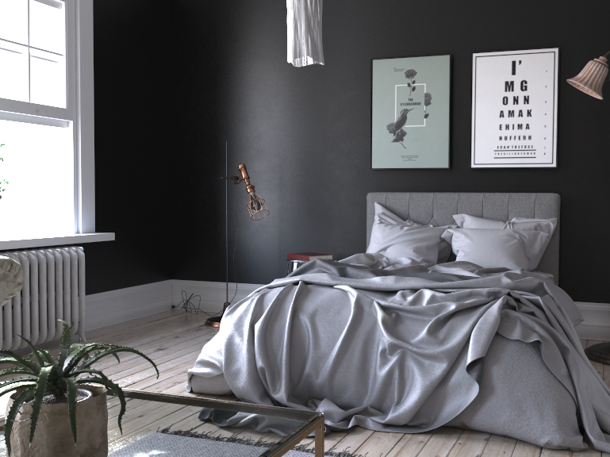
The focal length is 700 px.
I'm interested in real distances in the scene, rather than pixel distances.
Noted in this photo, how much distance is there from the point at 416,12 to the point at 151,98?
2877mm

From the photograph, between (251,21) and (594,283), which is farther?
(251,21)

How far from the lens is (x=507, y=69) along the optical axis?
6.29 m

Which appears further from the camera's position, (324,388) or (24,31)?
(24,31)

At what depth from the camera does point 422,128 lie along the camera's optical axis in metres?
6.62

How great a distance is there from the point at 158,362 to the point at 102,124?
257 cm

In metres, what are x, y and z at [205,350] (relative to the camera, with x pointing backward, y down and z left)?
(-4.45, 0.76, 0.62)

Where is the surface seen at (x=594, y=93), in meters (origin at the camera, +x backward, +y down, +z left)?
(-5.53, -1.09, -2.32)

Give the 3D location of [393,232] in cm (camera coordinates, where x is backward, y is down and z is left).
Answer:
(-617, 3, -78)

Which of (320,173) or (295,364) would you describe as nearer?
(295,364)

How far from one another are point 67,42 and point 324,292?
3.43m

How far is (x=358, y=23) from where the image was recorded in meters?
6.89

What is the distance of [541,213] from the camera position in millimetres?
6105

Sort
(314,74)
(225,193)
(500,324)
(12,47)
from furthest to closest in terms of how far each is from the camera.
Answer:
(225,193) → (314,74) → (12,47) → (500,324)

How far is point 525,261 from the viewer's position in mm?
5719

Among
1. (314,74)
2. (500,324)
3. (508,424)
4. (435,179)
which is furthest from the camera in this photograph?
(314,74)

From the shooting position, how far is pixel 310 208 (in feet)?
23.5

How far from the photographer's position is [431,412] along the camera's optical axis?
12.4ft

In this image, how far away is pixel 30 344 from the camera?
177 cm

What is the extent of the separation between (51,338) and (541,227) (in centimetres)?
419

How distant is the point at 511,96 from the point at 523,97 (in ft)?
0.35

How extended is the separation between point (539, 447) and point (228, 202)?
4.73 m

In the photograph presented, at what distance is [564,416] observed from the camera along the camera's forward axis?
3477mm
